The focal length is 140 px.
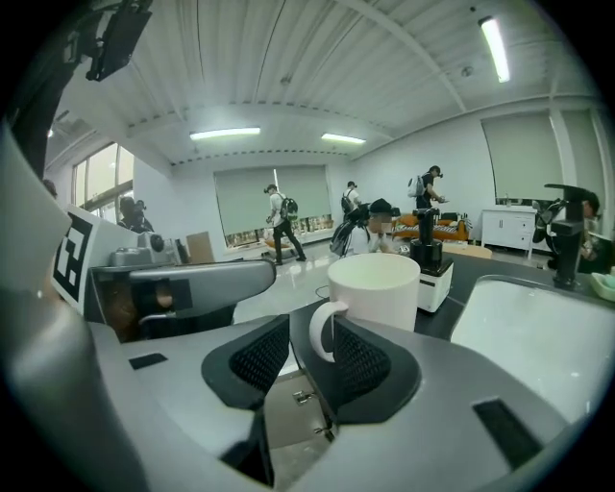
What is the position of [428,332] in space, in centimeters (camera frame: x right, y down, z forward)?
(14.8, 10.8, 13.2)

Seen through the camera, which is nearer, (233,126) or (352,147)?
(233,126)

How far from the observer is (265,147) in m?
3.261

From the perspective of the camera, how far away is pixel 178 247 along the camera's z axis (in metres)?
2.998

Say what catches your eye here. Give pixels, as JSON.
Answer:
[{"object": "mug", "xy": [376, 287]}]

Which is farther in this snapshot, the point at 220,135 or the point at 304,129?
the point at 304,129

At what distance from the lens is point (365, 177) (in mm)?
4242

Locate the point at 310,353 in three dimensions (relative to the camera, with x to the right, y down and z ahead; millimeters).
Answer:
(3, 126, 147)

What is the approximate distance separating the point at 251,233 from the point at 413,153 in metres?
4.790

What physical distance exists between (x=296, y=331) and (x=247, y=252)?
384.7cm

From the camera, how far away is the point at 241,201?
11.949 feet

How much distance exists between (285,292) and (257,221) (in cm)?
265.0

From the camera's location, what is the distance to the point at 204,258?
3301mm

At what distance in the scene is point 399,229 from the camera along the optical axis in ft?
10.305

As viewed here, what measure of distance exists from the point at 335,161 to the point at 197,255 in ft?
16.345

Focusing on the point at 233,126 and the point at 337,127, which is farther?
the point at 337,127

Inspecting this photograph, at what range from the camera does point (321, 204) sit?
454.7cm

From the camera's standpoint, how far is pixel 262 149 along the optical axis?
10.871ft
